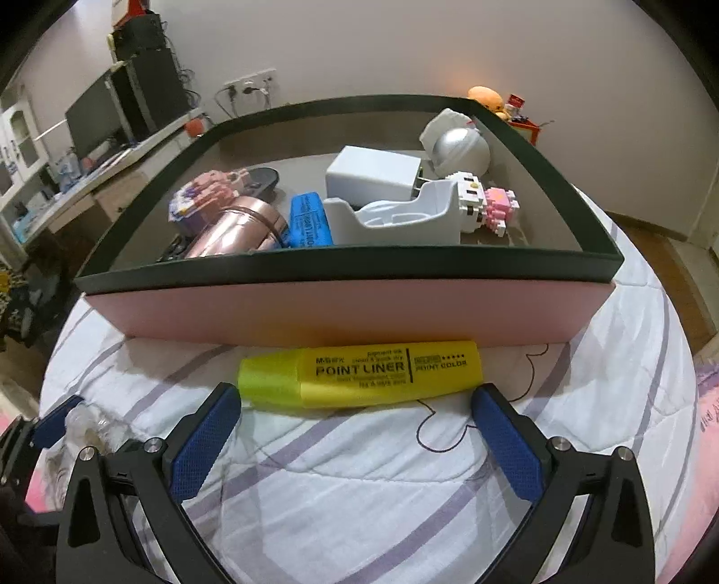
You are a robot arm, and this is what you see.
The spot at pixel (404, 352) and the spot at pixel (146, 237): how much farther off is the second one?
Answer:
5.5 cm
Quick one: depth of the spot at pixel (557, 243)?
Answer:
10.8 cm
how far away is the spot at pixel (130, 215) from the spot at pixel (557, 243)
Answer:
26.5 cm
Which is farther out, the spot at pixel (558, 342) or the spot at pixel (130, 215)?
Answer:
the spot at pixel (130, 215)
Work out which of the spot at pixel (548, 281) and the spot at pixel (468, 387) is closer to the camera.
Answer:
the spot at pixel (548, 281)
